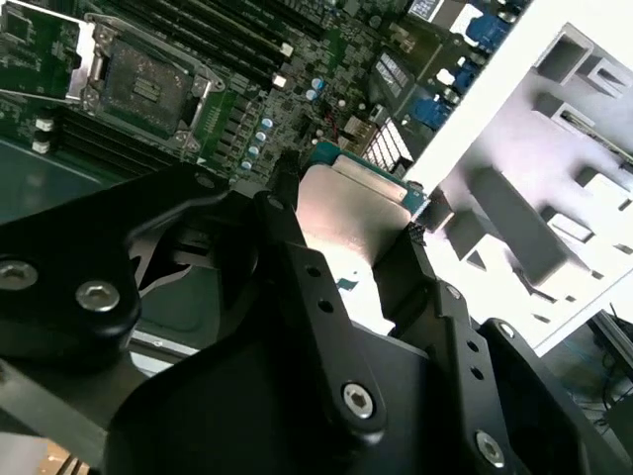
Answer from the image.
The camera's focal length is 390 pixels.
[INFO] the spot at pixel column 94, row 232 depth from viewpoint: 7.5cm
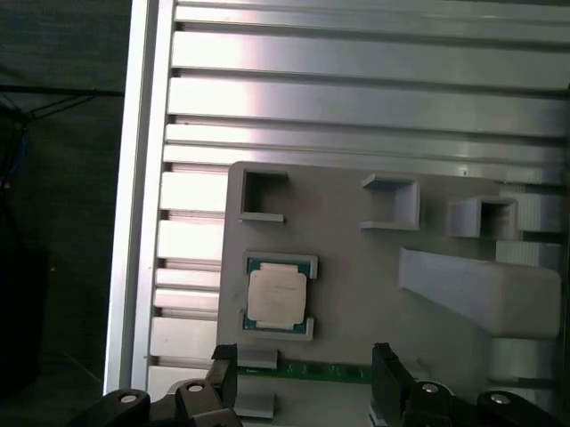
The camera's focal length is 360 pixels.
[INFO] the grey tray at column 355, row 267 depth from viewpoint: 28.3cm
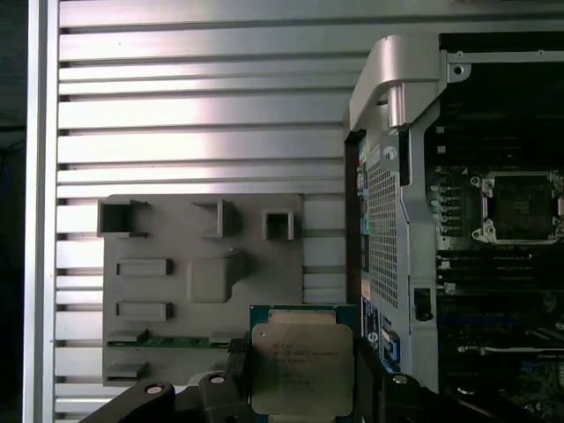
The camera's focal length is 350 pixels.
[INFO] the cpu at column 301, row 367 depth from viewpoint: 14.6cm
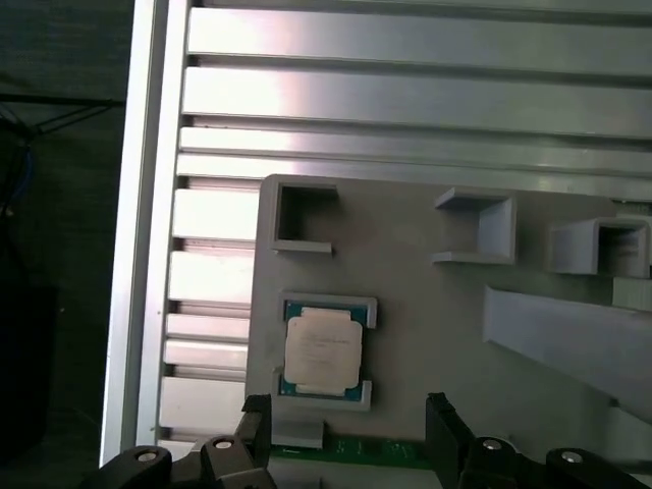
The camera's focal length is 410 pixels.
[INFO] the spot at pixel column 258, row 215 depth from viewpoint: 25.4cm
